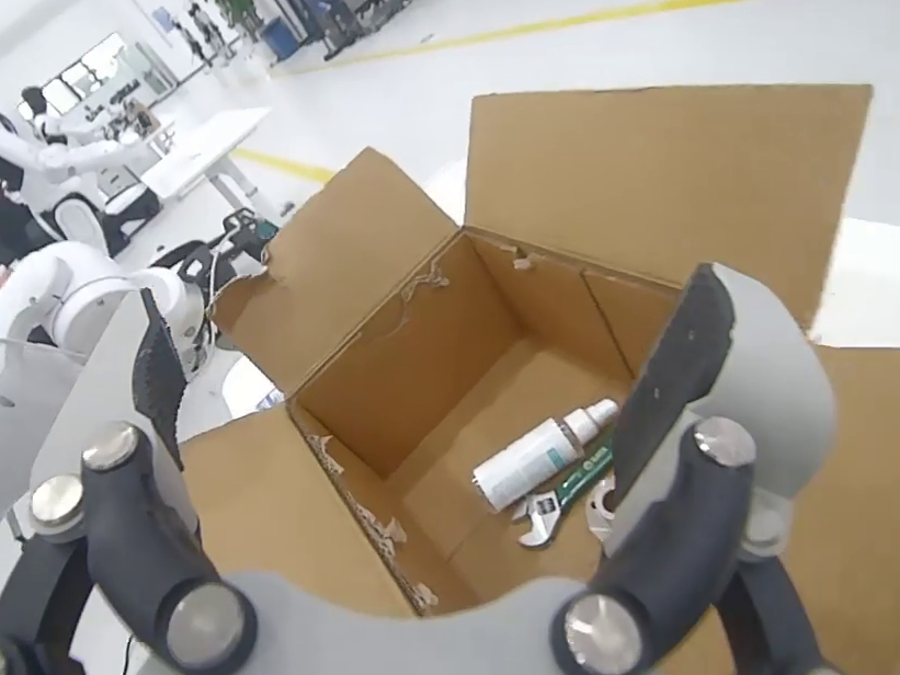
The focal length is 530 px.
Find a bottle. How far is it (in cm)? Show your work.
Position in the image: (539, 450)
Edge pixels: (482, 494), (616, 404)
Apparent size = sqrt((616 - 482)^2 + (494 - 404)^2) = 161 px
Physical size: about 13.7 cm
Depth = focal length * physical size / apparent size = 530 * 13.7 / 161 = 45.1 cm
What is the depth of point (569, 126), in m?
0.39
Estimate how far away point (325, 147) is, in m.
3.58
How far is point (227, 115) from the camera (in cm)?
266.8
